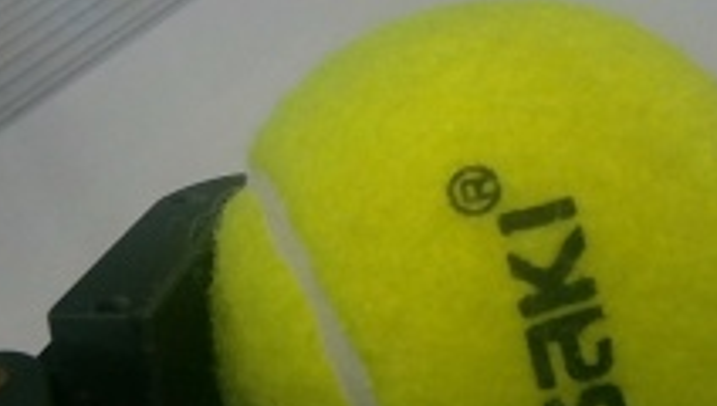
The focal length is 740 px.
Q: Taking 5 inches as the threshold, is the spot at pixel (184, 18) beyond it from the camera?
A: Yes
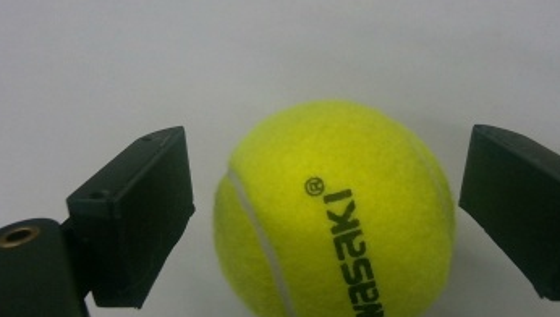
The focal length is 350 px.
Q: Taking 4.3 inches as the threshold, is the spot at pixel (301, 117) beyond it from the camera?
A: No
